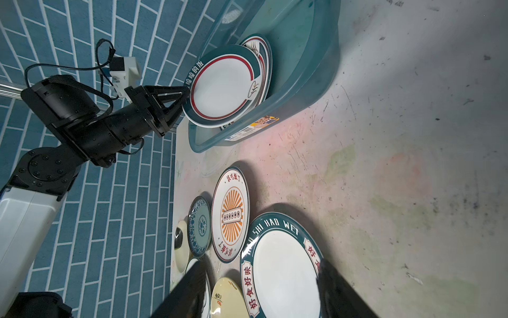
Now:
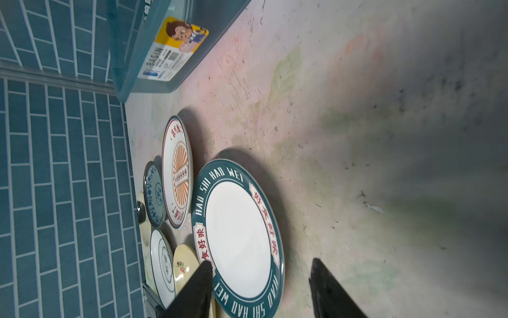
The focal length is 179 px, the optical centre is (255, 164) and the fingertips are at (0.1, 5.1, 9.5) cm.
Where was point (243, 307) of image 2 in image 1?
out of view
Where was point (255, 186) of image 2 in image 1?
[311, 241]
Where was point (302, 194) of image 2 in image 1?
[352, 255]
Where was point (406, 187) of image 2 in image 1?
[441, 269]
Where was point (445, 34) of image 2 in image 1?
[464, 170]
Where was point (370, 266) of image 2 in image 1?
out of view
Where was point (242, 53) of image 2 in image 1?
[303, 135]
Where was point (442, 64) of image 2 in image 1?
[463, 189]
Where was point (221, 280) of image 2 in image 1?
[264, 317]
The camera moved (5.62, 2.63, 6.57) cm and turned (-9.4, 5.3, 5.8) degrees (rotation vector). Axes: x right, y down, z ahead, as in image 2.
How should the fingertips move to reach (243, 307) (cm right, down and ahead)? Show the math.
Same point in image 1: out of view, so can't triangulate
Estimated depth ≈ 21.2 cm
Right of the camera ≈ -1.4 cm
Down from the camera ≈ 15.8 cm
Offset = (right, down, depth) - fingertips = (-1.4, 15.8, 21.2) - (0.1, 5.1, 9.5) = (-1.5, 10.7, 11.7) cm
Between the fingers? no
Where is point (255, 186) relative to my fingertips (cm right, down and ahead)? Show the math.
Same point in image 1: (311, 241)
Lens distortion: small
Without the rotation = (311, 241) rotated by (9.4, -5.3, -5.8) degrees = (296, 202)
Parallax in x = 296 - 255 = 41 px
Pixels from centre = 296 - 255 = 41 px
Depth = (focal length · move right - pixels from centre · move ahead) / parallax = (179 · 5.62 - 41 · 6.57) / 41 = (1005.98 - 269.37) / 41 = 736.61 / 41 = 18.0 cm
Right of the camera ≈ 0.1 cm
Down from the camera ≈ 2.1 cm
Offset = (right, down, depth) - fingertips = (0.1, 2.1, 18.0) - (0.1, 5.1, 9.5) = (0.0, -3.0, 8.5) cm
Between the fingers? no
